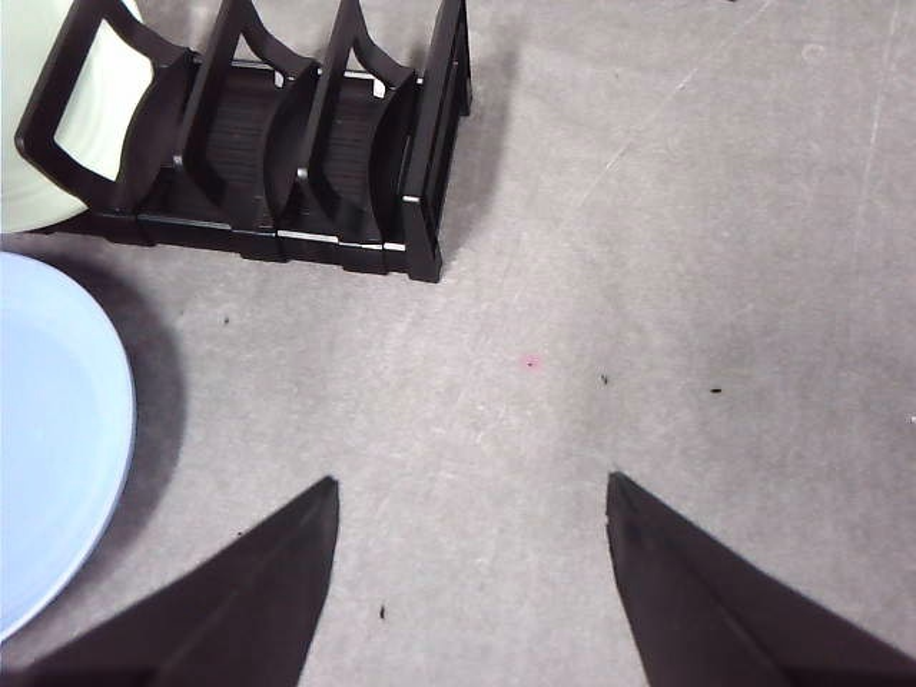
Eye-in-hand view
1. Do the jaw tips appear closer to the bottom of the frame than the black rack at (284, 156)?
Yes.
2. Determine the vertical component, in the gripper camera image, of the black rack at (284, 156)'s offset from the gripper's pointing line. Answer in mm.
Move 41mm up.
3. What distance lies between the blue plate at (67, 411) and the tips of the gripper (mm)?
Close to 275mm.
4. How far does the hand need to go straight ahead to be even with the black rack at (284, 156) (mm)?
That'd be 230mm.
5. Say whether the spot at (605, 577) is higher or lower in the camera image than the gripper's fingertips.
In the camera image, the spot at (605, 577) appears lower than the gripper's fingertips.
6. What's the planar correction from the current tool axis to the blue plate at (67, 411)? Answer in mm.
It's 196mm left and 74mm down.
